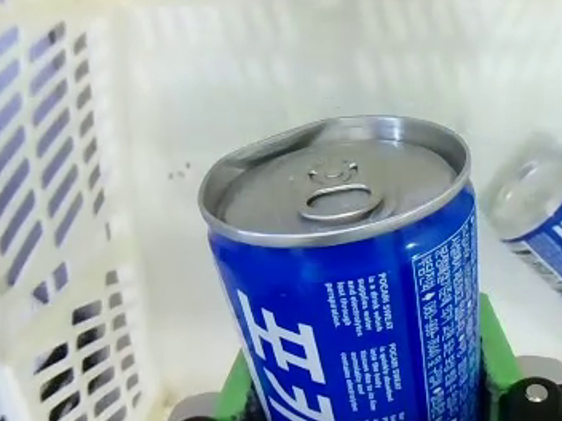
Along the camera's viewing axis, the held blue can seen at (x=358, y=329) is 4 inches out.
The basket floor seen at (x=358, y=75) and the held blue can seen at (x=358, y=329) sit about 7 inches from each other.
From the viewpoint of this photo, the basket floor seen at (x=358, y=75) is 10 inches away.
In the real scene, pixel (x=518, y=249) and pixel (x=15, y=125) are separated by 8 inches, point to point.
The photo places pixel (x=136, y=233) at a depth of 12 inches.
For pixel (x=217, y=381) versus pixel (x=537, y=208), closer to the camera is pixel (x=537, y=208).
The range from the camera to pixel (x=518, y=249) is 10 inches.
Pixel (x=543, y=337) sits 12 inches from the camera.
